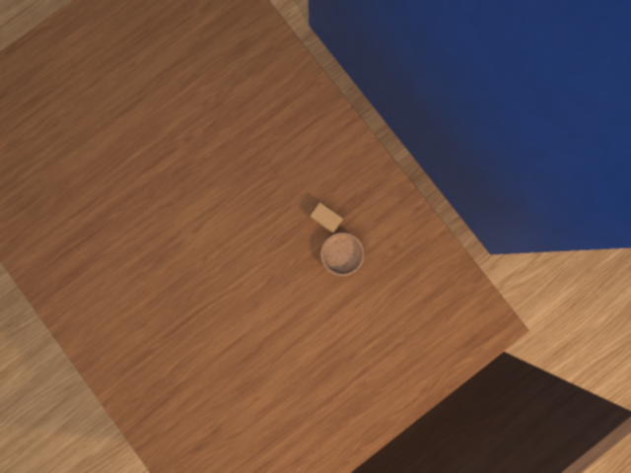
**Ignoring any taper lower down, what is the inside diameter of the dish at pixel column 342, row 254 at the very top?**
3.2 inches

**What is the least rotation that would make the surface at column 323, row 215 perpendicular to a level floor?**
90°

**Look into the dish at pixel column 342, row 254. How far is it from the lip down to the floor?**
0.7 inches

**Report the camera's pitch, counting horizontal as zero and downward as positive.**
86°

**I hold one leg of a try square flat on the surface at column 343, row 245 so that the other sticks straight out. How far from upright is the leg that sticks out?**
0°

